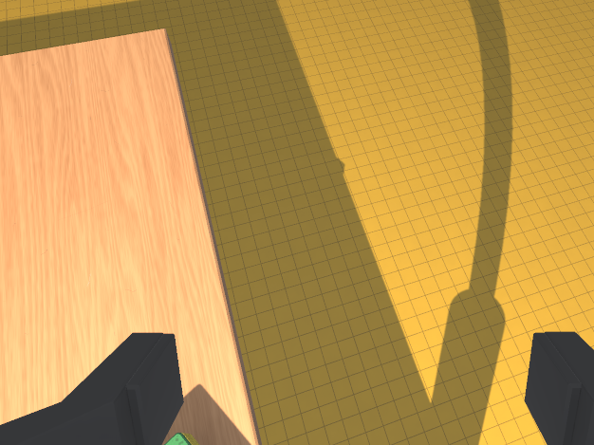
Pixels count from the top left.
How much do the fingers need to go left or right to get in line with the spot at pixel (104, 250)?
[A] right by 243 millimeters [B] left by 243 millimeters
[B]

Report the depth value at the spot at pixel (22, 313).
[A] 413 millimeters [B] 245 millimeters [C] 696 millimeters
[A]

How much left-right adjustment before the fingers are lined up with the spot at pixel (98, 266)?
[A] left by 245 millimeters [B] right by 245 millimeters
[A]

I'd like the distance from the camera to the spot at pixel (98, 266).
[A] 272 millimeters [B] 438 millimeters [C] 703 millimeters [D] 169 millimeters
[B]

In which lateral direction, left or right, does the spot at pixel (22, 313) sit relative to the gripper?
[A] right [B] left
[B]

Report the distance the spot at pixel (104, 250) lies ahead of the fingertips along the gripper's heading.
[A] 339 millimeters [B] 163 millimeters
[A]

